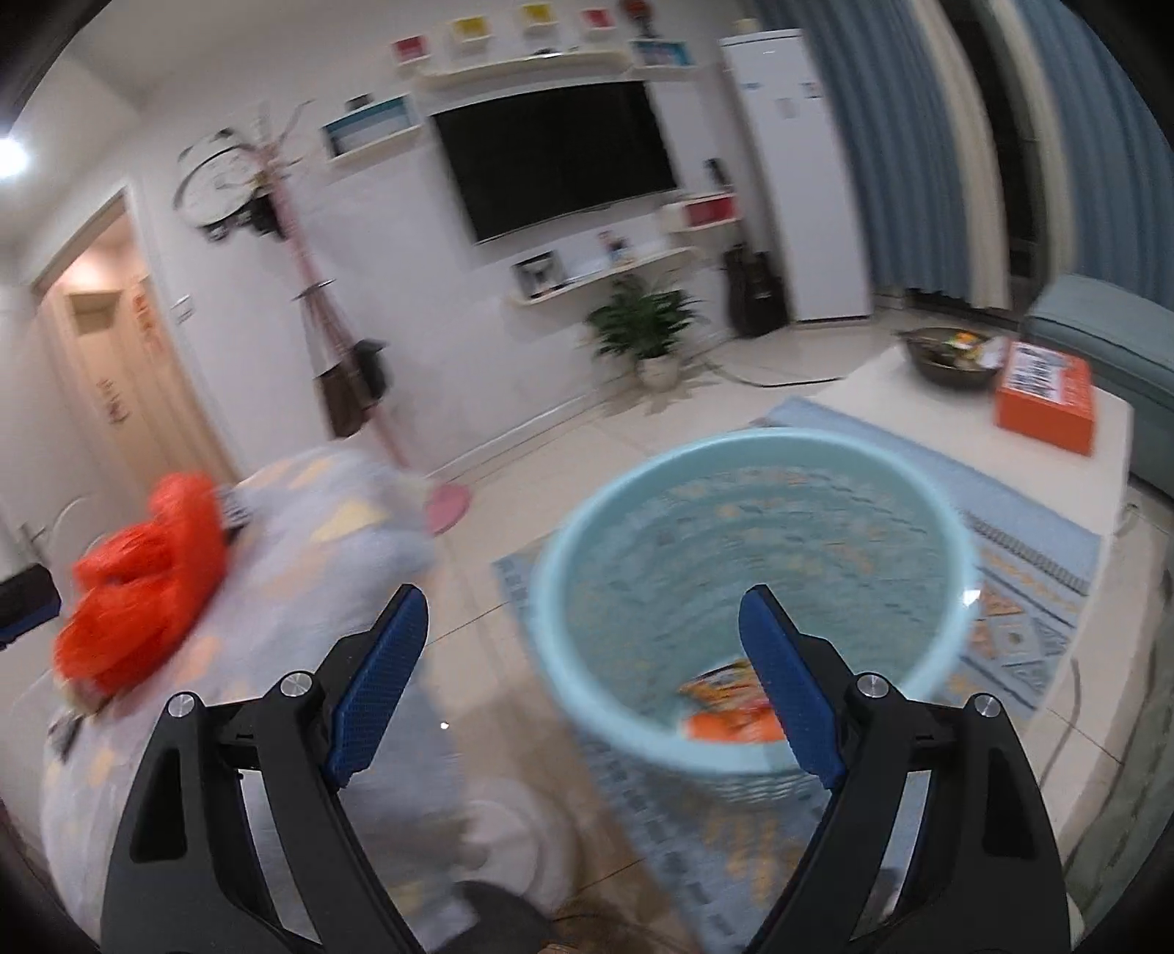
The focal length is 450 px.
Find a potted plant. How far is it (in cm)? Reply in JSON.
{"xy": [642, 323], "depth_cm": 188.1}
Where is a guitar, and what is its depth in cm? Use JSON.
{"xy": [760, 312], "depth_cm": 229.2}
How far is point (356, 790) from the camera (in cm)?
13.8
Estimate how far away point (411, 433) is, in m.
1.832
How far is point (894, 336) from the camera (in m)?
1.862
